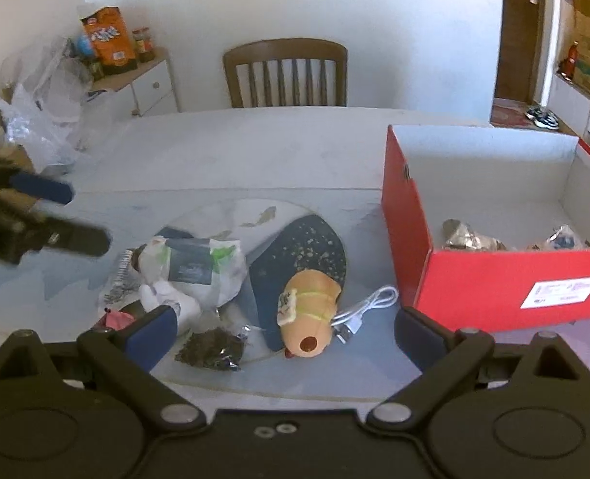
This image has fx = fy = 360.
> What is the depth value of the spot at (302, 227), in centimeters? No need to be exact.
43 cm
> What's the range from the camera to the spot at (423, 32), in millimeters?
1084 mm
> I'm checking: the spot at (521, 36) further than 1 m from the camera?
yep
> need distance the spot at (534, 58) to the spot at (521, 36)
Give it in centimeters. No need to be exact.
25 cm
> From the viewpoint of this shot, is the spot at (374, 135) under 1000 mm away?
yep
